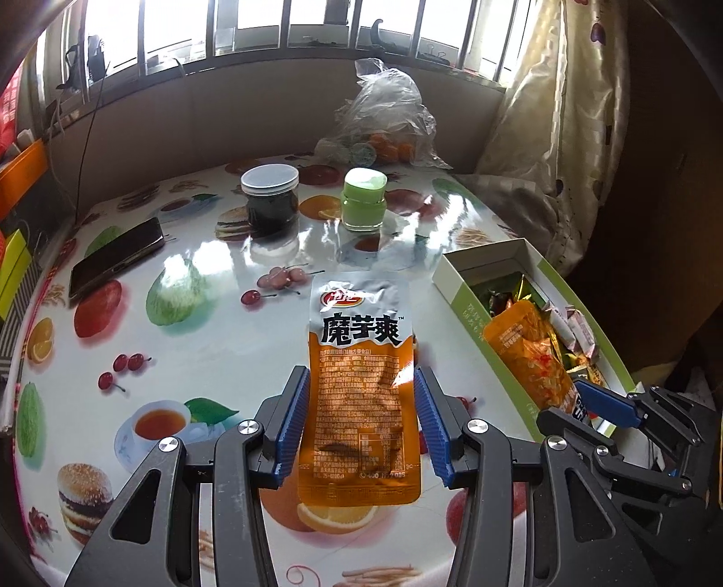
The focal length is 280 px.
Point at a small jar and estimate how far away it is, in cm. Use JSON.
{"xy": [364, 199], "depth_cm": 29.3}
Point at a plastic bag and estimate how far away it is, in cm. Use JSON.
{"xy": [389, 117], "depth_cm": 38.2}
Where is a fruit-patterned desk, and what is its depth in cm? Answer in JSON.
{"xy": [181, 361], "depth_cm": 19.8}
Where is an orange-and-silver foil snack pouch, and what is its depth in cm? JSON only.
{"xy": [362, 384], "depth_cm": 12.2}
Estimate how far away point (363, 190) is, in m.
0.285
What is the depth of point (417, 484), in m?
0.100
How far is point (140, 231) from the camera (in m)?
0.279
